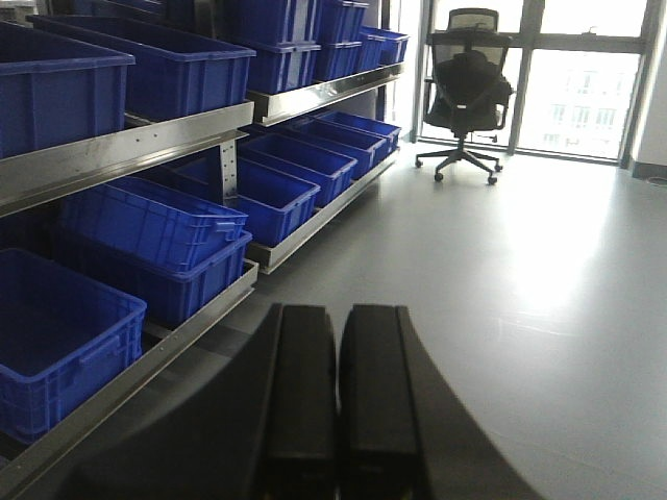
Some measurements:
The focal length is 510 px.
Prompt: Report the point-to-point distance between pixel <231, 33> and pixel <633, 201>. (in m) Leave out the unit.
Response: 2.67

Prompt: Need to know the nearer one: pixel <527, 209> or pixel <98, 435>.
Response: pixel <98, 435>

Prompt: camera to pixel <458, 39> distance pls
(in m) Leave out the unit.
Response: 3.15

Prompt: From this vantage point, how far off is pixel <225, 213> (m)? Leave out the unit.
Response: 1.59

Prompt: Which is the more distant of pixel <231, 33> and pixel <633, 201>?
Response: pixel <633, 201>

